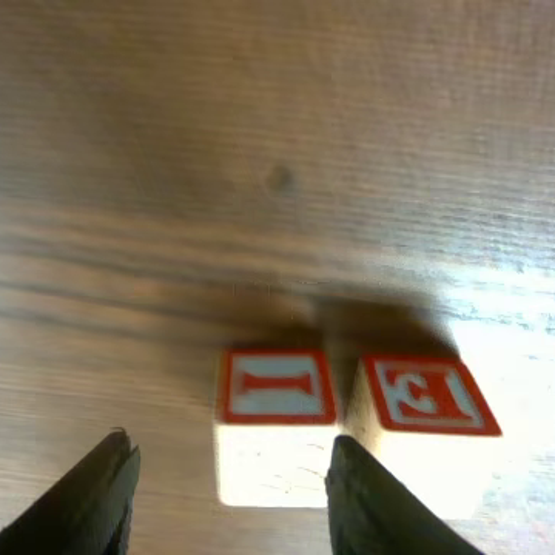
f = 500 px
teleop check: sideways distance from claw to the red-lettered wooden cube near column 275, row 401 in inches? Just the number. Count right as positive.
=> 0.5
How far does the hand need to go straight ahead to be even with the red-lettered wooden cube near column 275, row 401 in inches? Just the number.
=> 1.1
